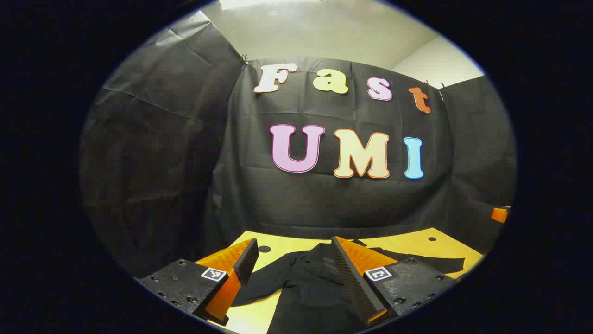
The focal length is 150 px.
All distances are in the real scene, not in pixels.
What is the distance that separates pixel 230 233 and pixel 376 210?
2.928 ft

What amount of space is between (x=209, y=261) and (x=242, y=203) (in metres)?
0.801

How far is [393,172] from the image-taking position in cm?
68.0

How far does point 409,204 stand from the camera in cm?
63.8

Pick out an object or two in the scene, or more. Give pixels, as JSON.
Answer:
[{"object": "garment", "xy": [306, 283]}]

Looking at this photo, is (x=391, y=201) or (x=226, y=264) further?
(x=391, y=201)

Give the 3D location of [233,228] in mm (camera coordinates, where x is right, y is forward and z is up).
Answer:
(-398, 799, -432)

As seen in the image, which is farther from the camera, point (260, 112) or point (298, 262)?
point (260, 112)

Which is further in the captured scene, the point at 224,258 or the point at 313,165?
the point at 313,165

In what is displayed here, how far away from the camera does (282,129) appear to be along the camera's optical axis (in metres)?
0.782

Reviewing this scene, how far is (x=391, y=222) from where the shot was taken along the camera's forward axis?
66.6cm

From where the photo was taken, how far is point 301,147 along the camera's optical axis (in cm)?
76.6

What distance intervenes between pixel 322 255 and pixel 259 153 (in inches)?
25.47

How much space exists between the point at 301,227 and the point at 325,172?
362 millimetres

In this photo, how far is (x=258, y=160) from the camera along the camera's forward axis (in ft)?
2.611

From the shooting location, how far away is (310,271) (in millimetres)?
339

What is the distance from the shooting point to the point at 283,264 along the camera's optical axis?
0.372 m

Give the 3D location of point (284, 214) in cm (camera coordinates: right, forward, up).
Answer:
(-6.5, 76.8, -28.5)
